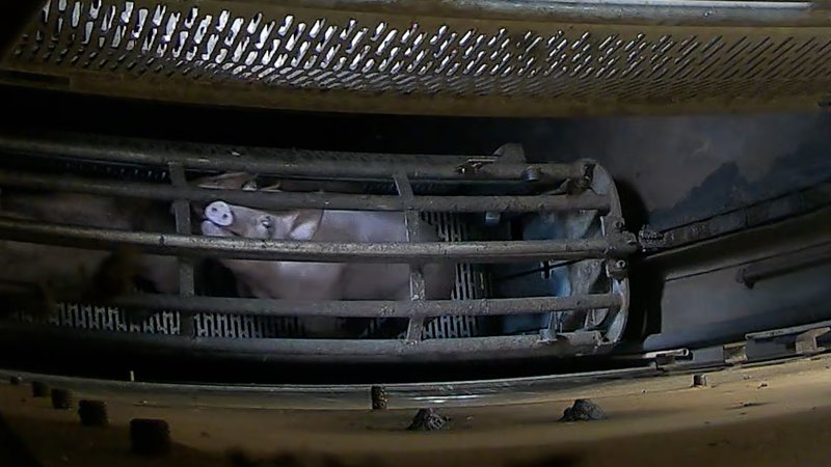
Which is closer to where the photo was taken from, the point at (113,81) or the pig at (324,272)? Answer: The point at (113,81) is closer.
I need to know if the point at (638,127) is closer than 8 meters to the camera. Answer yes or no. Answer: yes
Next, the distance between the point at (693,291) and the pig at (324,272). (Unit: m) Answer: Approximately 1.36 meters.
By what amount is the point at (693,291) deeper than the point at (190,87) in m? Answer: Depth difference is 1.09 meters.
Straight-line distance, the point at (638,127) to the point at (190,87) in m? Answer: It's about 1.91 meters.
